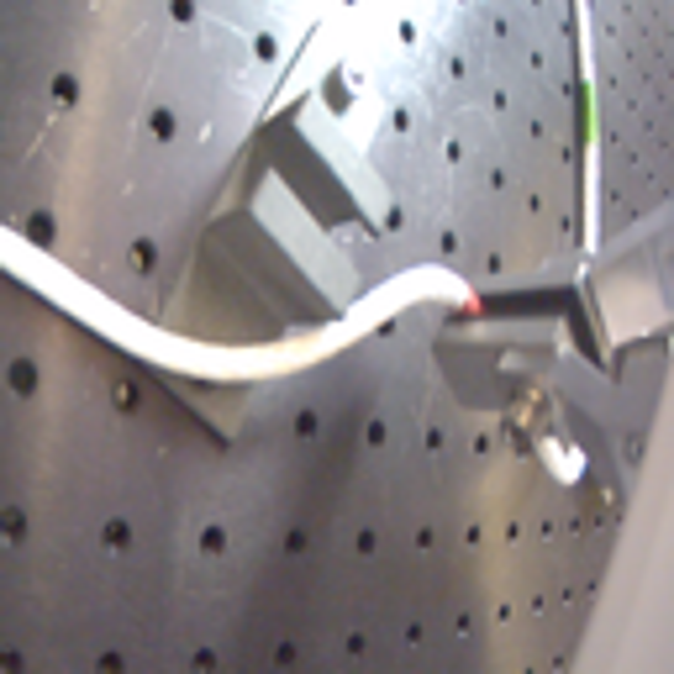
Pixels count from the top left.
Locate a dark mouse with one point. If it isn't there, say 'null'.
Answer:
null
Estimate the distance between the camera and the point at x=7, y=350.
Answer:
The camera is 101 mm from the point at x=7, y=350.
